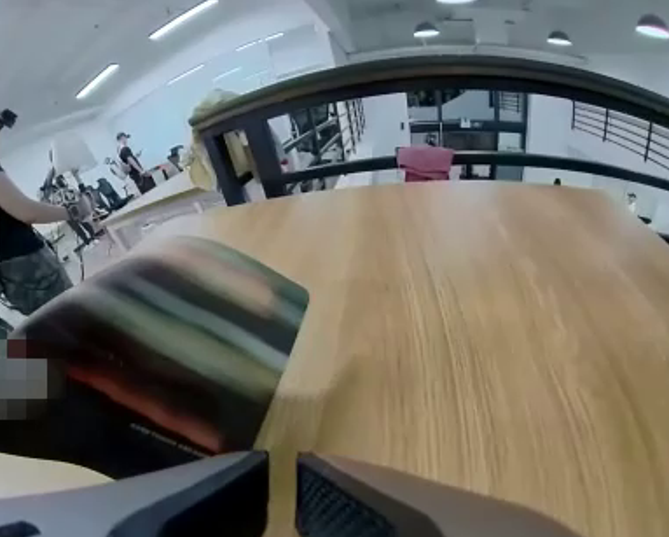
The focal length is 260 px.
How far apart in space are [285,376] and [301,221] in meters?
0.34

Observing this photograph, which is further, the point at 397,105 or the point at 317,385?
the point at 397,105

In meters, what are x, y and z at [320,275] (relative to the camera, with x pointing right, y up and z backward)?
(-0.017, -0.008, -0.329)

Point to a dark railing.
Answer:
(500, 70)

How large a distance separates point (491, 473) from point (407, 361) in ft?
0.34

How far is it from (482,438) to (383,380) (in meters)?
0.08

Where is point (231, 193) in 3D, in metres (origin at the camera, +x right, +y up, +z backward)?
(-0.317, 0.248, -0.794)

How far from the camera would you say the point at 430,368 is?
0.650ft

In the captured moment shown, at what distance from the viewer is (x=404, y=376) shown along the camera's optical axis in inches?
7.66

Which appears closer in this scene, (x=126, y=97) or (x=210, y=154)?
(x=210, y=154)

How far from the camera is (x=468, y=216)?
0.41 meters

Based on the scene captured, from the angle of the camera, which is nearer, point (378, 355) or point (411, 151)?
point (378, 355)

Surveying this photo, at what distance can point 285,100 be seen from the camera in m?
0.61

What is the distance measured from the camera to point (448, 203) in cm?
46.4

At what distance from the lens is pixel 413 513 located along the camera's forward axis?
0.05 m

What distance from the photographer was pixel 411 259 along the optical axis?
1.086 feet

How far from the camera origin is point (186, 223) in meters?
0.66

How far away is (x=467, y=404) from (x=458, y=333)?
2.77 inches
